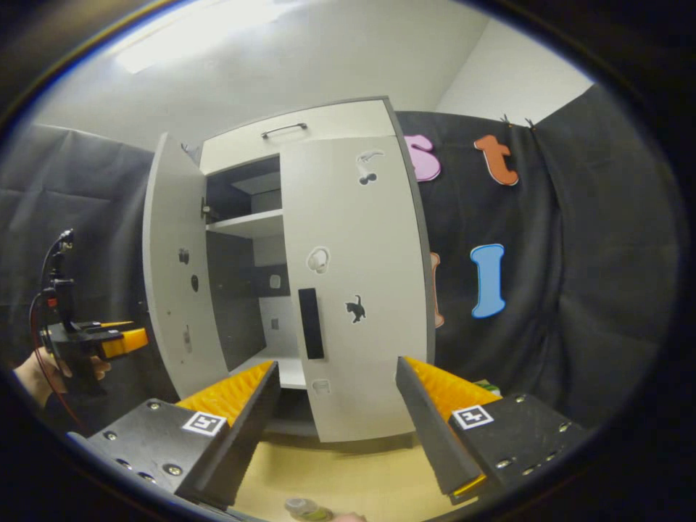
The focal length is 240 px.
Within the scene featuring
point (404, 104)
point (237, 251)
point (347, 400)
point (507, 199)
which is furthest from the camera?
point (404, 104)

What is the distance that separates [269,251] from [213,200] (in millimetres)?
287

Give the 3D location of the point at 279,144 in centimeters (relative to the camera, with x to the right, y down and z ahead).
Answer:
(-15.5, -31.2, 46.4)

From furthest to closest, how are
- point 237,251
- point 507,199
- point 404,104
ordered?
1. point 404,104
2. point 507,199
3. point 237,251

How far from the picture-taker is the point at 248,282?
69.5cm

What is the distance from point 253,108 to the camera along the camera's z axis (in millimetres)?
1456

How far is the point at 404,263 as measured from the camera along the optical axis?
0.42 metres

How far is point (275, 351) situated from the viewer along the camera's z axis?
0.72 m

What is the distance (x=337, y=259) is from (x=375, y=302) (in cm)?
11.3

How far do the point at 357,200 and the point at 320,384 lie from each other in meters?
0.42

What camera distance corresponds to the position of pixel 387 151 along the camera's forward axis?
16.65 inches

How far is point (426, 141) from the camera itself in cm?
76.5

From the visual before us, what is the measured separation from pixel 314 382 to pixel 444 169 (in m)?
0.87

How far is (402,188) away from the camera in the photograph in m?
0.42

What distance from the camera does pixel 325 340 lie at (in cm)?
41.1

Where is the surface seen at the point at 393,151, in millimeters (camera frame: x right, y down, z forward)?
(97, -257, 425)

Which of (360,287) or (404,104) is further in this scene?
(404,104)

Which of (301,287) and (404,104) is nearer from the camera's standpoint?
(301,287)

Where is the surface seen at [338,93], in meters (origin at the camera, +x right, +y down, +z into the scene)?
(-0.050, -1.623, 1.485)

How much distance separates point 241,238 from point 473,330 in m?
0.92

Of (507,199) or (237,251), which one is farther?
(507,199)

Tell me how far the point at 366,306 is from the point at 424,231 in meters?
0.20

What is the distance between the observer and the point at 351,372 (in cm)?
40.8
